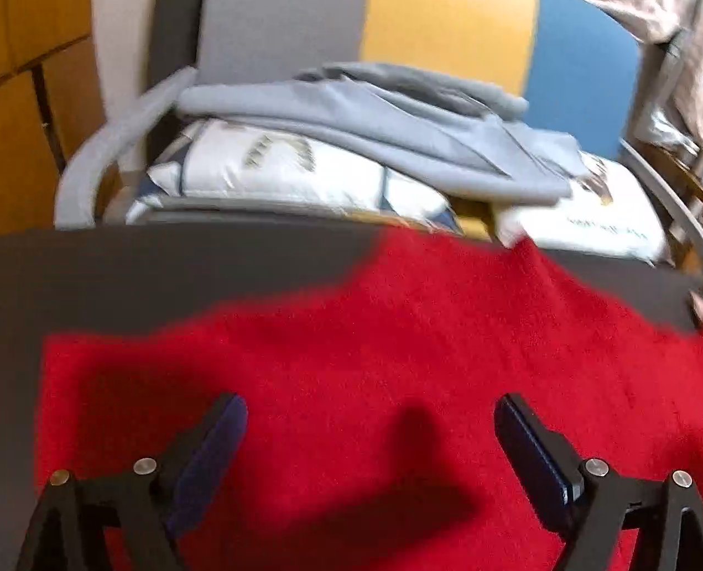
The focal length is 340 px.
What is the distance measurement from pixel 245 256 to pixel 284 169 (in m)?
0.282

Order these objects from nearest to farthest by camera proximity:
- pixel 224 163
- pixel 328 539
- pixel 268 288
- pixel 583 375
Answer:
pixel 328 539 < pixel 583 375 < pixel 268 288 < pixel 224 163

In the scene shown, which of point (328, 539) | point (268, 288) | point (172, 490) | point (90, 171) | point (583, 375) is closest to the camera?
point (172, 490)

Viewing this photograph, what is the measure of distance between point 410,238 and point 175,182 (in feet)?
1.361

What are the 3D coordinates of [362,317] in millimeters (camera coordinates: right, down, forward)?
(6, 17, 179)

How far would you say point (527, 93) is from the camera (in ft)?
2.060

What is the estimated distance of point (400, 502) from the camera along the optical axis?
12.4cm

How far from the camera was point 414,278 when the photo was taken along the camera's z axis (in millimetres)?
203

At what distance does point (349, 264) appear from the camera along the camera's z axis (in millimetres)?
246

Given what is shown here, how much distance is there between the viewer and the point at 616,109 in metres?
0.619

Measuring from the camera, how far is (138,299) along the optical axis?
0.210 metres

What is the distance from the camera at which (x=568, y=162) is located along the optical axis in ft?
1.794

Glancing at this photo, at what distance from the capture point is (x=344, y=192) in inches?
19.36

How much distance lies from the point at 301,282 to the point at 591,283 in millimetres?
260

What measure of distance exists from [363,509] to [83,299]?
242mm

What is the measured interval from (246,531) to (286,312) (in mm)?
111

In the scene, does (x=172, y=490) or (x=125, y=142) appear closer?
(x=172, y=490)

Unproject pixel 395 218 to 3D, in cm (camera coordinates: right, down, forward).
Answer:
(6.7, -10.3, 51.2)

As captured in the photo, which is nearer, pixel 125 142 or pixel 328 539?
pixel 328 539

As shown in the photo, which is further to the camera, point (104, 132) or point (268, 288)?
point (104, 132)

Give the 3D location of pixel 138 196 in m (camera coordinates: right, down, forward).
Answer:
(-0.348, -0.147, 0.465)

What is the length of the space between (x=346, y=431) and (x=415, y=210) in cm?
42.8

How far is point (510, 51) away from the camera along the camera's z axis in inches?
22.44
